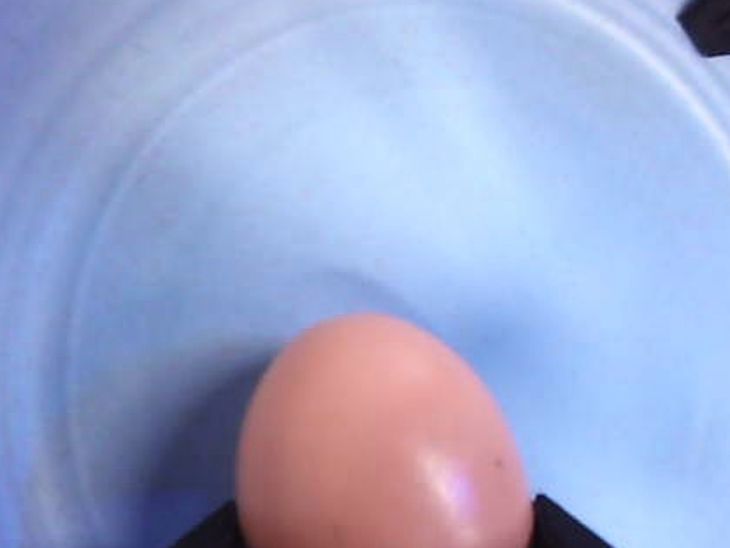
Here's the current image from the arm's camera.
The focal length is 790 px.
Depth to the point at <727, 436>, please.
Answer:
About 15.5 centimetres.
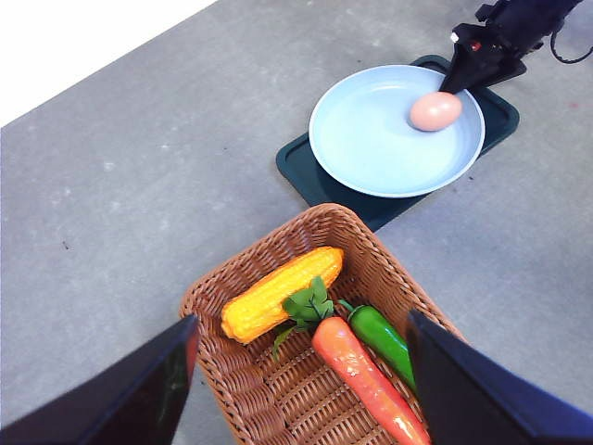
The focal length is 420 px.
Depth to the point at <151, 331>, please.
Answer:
About 46.4 centimetres.
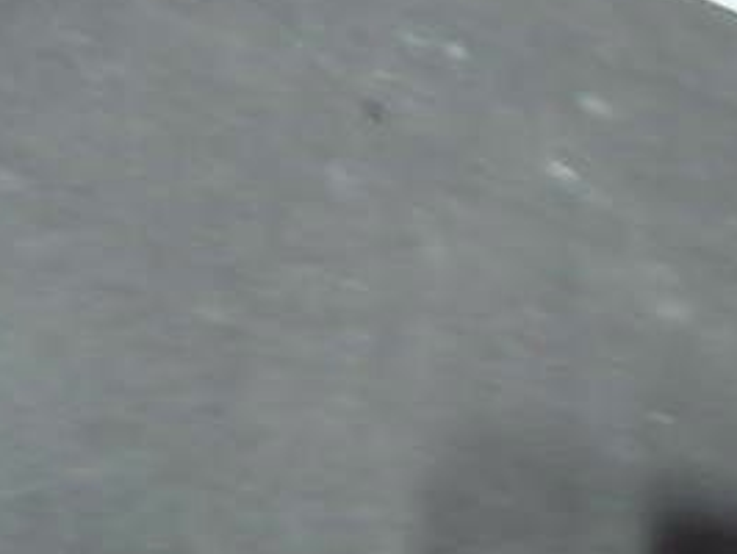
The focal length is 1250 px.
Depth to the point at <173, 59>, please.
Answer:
About 45.3 centimetres.
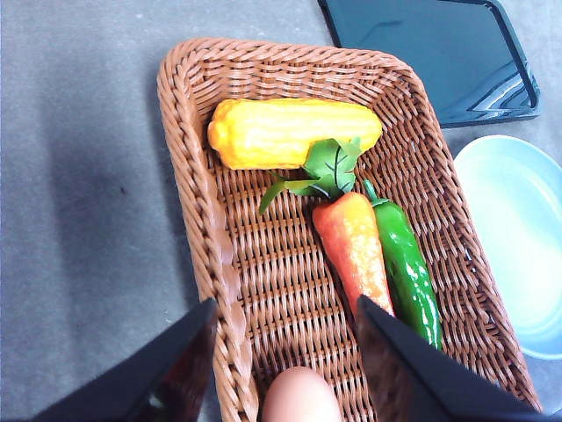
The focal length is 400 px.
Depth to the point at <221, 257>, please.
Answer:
About 20.0 centimetres.
